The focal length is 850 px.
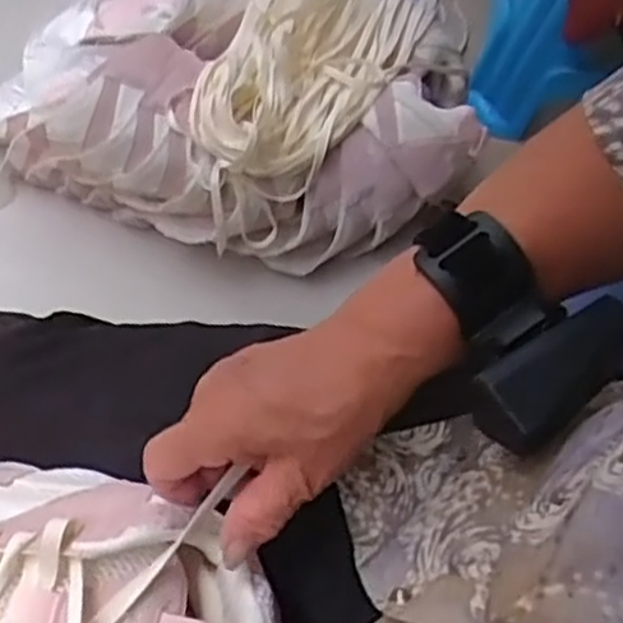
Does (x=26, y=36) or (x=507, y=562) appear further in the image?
(x=26, y=36)

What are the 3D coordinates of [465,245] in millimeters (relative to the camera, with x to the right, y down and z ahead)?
(60, -26, 340)

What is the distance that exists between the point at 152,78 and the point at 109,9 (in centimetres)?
23.0

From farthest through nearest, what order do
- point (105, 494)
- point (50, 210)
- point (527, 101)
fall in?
point (527, 101), point (50, 210), point (105, 494)

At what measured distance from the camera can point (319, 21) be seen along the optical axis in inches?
31.49

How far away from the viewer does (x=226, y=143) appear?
718mm

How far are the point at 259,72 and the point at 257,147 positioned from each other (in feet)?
0.286

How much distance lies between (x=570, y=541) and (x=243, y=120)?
558mm

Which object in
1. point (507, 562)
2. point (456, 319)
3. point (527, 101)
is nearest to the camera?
point (507, 562)

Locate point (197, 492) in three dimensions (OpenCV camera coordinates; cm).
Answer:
(-5.2, 8.1, 38.3)

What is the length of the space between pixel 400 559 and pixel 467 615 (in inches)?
2.38

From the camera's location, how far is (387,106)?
2.497ft

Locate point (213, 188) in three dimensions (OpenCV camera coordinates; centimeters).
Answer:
(-8.8, -11.1, 75.2)

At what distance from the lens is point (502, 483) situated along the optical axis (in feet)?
1.150

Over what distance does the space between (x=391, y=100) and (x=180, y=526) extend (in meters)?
0.495

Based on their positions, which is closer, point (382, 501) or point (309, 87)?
point (382, 501)

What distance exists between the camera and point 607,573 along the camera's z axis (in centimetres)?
23.5

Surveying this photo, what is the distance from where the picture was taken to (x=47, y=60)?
2.959 ft

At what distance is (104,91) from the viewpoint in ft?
2.465

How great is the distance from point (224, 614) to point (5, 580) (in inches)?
3.97

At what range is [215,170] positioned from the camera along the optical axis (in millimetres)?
736

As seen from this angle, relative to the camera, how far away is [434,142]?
0.772 metres
